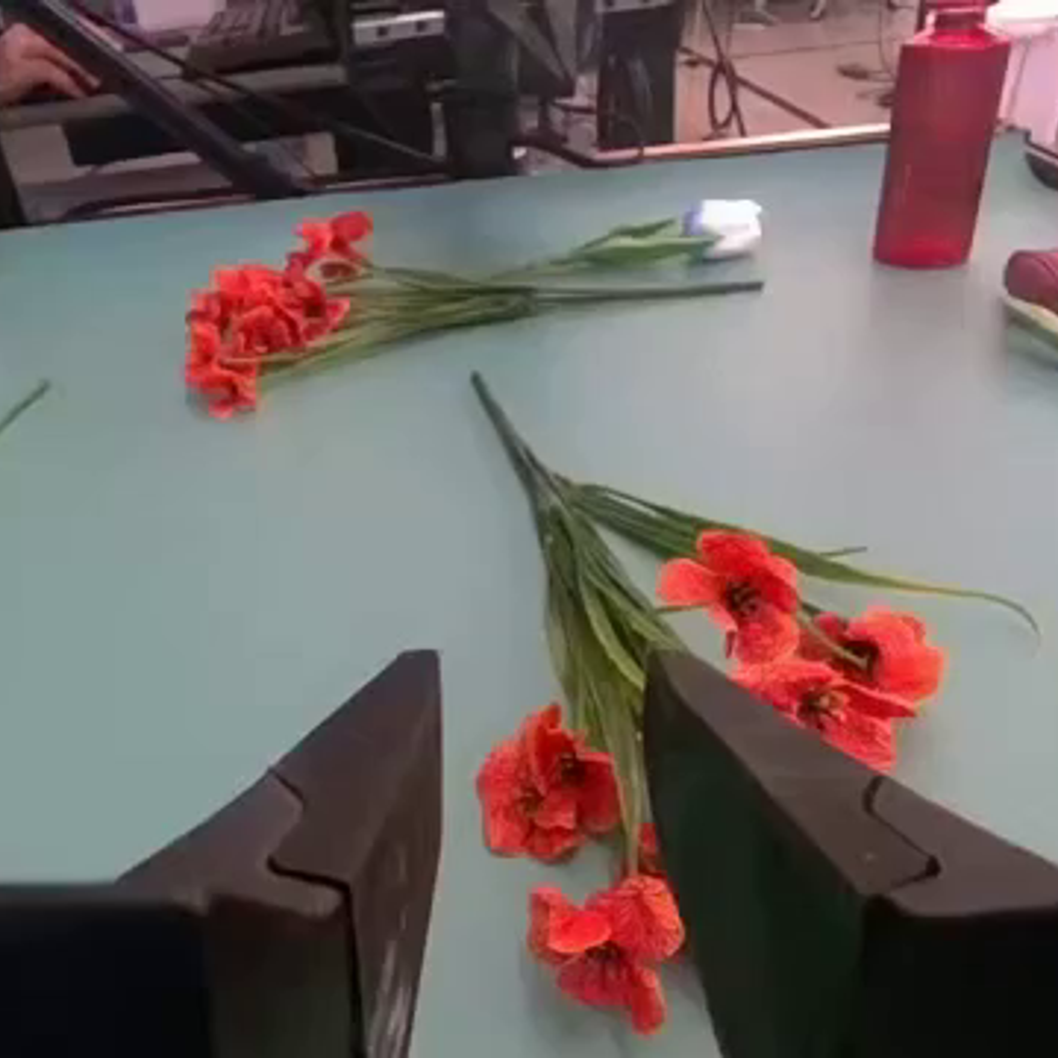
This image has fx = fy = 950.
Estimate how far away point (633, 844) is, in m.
0.224
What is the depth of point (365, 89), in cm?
50.3
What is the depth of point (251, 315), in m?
0.502
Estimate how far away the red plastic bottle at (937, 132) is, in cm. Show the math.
True size: about 5.2 cm
Endpoints: (893, 126), (991, 140)
Size in the image = sqrt((991 - 893)^2 + (140 - 126)^2) = 99 px
Depth = focal length * true size / size in the image = 950 * 5.2 / 99 = 49.9 cm
